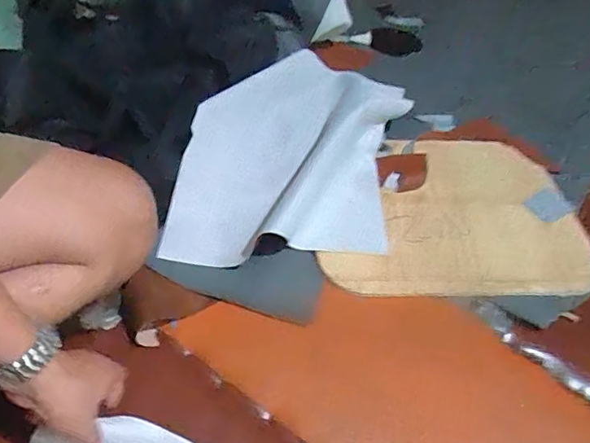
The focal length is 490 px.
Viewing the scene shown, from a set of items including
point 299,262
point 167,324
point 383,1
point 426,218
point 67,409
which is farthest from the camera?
point 383,1

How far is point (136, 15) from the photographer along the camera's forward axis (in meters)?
0.86

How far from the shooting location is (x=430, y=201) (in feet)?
2.61

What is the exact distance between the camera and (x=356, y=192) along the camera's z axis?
0.78 metres

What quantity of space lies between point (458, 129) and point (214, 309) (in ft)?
1.94

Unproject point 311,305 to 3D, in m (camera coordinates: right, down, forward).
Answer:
(0.021, 0.110, 0.645)

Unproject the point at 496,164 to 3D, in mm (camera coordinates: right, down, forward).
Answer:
(346, -98, 880)

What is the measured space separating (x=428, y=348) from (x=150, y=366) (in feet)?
1.11

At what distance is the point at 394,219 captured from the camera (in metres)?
0.77

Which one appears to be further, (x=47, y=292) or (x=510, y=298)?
(x=510, y=298)

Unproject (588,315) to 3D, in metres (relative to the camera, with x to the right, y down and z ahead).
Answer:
(0.385, 0.124, 0.678)

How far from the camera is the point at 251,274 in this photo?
2.184 ft

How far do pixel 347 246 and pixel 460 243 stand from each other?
0.550ft

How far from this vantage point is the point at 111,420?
507mm

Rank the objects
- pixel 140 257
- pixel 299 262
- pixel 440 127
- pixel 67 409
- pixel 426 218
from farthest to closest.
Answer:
pixel 440 127, pixel 426 218, pixel 299 262, pixel 140 257, pixel 67 409

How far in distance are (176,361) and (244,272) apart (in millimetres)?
151

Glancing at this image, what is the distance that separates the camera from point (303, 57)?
0.98m

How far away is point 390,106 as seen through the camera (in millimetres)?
833

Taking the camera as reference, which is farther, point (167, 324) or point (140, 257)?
point (167, 324)

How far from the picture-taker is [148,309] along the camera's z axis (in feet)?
2.00

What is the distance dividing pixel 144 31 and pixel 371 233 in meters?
0.54

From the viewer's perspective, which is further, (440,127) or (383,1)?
(383,1)
